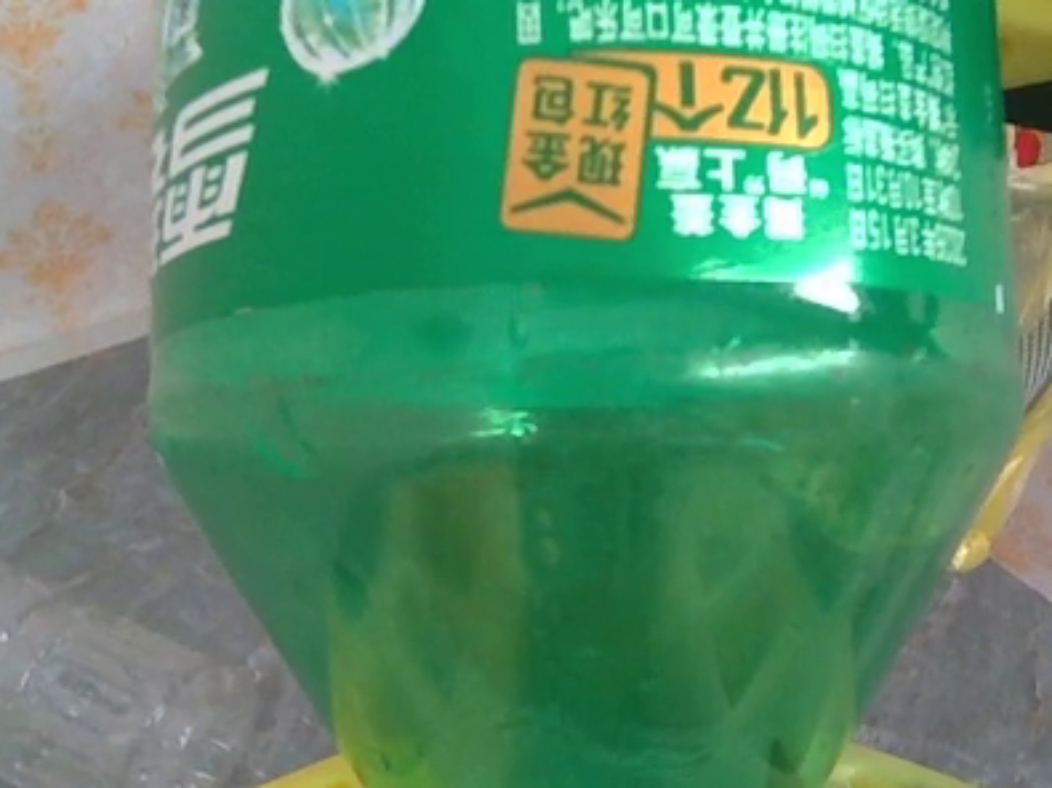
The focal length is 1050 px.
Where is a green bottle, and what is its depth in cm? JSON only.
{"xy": [587, 395], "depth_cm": 5.4}
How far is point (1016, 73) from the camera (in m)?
0.116
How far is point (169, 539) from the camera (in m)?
0.460
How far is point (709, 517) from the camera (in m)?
0.056
